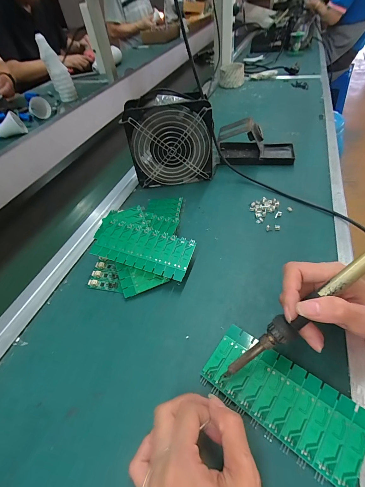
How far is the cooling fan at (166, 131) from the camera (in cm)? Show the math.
Edge pixels: (166, 89), (167, 185)
Real span ~ 18.2 cm
Span in pixels = sqrt((167 - 166)**2 + (185 - 89)**2) = 96 px
Focal length ~ 240 px
Distance = focal length * real span / span in pixels = 240 * 18.2 / 96 = 45.5 cm
